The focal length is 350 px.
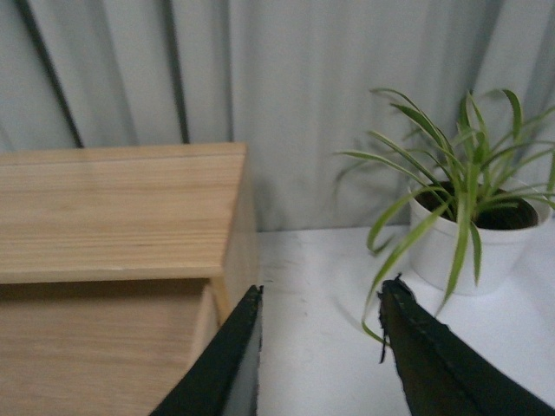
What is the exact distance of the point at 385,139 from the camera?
1.731 feet

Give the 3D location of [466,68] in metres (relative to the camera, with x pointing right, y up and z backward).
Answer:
(0.274, 0.209, -0.495)

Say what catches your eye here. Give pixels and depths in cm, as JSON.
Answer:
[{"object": "cabinet", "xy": [120, 209], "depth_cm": 33.6}, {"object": "white pot", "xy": [495, 260], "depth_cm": 45.1}]

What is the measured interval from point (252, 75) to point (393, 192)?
307 millimetres

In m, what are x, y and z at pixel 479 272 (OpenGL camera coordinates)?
(0.217, -0.065, -0.369)

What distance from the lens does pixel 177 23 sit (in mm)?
431

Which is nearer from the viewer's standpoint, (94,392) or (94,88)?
(94,392)

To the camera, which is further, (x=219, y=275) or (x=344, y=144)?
(x=344, y=144)

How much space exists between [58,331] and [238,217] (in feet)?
0.639

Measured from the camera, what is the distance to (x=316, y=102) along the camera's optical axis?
509mm

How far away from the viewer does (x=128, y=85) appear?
47.2cm

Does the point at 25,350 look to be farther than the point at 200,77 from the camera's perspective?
No

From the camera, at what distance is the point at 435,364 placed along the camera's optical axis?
0.070 metres

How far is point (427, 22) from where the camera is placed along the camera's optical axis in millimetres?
451

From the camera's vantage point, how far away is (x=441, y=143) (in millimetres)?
522

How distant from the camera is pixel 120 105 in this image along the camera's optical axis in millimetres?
502

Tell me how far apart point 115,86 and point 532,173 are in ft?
2.084

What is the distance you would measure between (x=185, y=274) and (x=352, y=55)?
0.376 m
